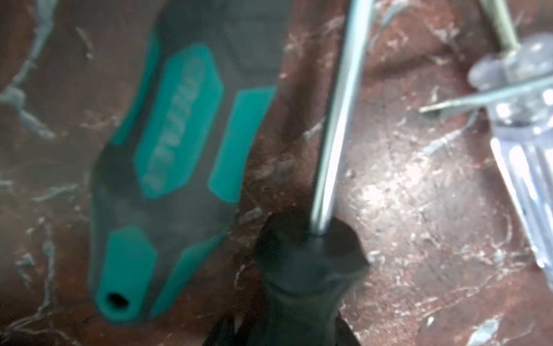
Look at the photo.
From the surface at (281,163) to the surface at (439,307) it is 7.4 centimeters.
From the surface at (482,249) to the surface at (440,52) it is 5.9 centimeters.
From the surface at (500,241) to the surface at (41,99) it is 13.9 centimeters.
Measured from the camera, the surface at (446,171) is 7.6 centimeters away.
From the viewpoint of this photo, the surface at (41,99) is 7.1 centimeters away.
